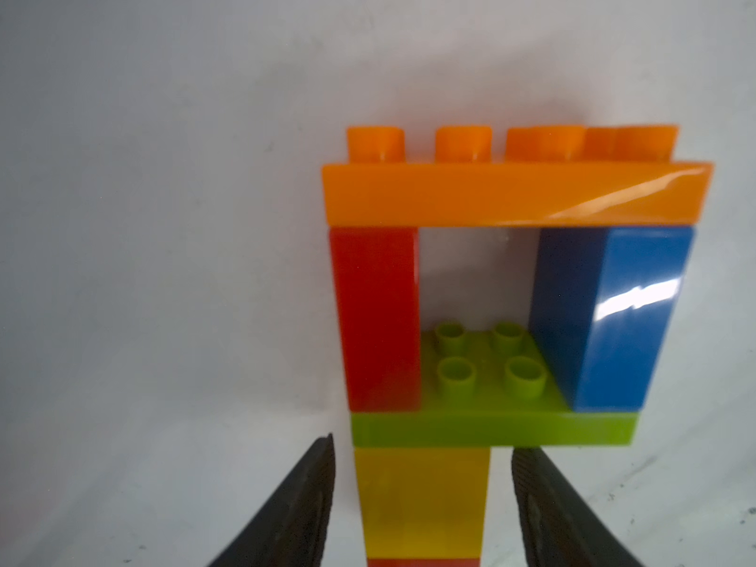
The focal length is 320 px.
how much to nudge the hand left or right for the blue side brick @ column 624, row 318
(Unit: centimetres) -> 3.8cm to the right
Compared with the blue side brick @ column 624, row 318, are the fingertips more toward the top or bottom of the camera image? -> Bottom
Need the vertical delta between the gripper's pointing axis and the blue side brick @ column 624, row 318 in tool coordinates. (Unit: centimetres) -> 5.4cm up
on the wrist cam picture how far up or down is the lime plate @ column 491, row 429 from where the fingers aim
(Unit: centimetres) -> 2.9cm up
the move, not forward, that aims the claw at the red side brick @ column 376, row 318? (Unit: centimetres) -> 0.9cm to the left; 5.4cm up
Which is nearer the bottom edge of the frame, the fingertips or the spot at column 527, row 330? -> The fingertips
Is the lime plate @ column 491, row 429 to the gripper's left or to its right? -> Right
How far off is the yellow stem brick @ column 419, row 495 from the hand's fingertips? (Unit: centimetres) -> 1.8cm
